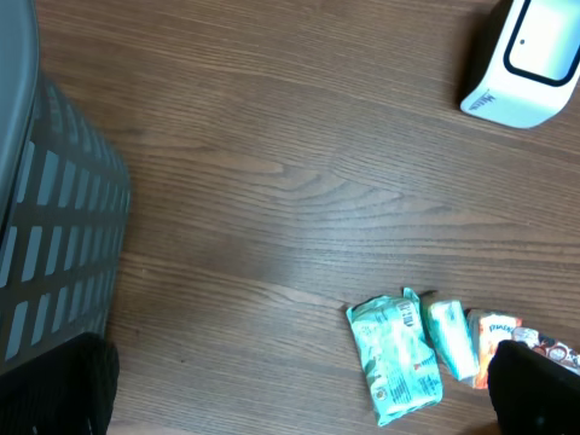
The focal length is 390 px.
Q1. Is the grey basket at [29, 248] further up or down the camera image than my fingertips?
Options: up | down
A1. up

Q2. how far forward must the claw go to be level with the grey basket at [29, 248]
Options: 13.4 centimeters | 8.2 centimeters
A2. 8.2 centimeters

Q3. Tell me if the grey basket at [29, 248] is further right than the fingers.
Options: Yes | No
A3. No

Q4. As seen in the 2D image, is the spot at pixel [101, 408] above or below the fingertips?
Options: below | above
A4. below

